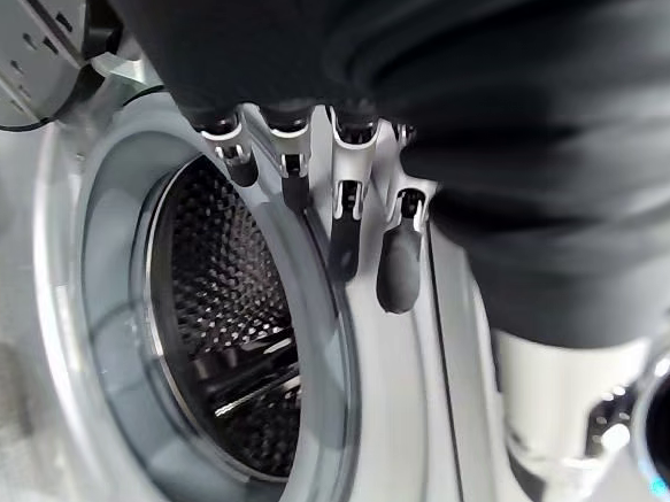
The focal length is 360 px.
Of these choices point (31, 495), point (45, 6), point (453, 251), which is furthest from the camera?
point (31, 495)

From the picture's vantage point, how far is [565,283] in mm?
64

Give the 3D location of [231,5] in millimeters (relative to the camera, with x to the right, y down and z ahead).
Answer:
(-18, -43, 64)

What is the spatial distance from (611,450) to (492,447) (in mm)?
78

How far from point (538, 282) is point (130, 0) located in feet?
0.300

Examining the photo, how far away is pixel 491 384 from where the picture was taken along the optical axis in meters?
0.140

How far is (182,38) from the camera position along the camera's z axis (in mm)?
72

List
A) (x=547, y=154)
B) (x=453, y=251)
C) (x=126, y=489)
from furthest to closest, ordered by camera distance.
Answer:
(x=126, y=489)
(x=453, y=251)
(x=547, y=154)

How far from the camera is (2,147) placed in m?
0.442

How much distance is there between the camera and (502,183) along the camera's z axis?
6.2cm

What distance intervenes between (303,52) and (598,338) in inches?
2.97

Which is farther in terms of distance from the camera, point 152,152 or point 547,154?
point 152,152

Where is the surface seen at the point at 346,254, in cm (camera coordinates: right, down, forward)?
(0.5, 0.2, 16.2)

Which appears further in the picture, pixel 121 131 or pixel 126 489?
pixel 126 489

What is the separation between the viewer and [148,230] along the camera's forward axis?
0.400 meters

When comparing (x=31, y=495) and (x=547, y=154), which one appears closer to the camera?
(x=547, y=154)

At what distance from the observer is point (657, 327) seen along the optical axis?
0.065 meters

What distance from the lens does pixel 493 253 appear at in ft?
0.223

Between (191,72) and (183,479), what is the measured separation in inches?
16.14

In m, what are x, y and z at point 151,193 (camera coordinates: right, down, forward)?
(-0.190, -0.059, 0.373)

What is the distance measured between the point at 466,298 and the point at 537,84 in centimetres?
10.4

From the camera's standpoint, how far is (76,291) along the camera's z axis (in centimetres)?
38.5

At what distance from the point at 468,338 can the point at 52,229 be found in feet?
1.473
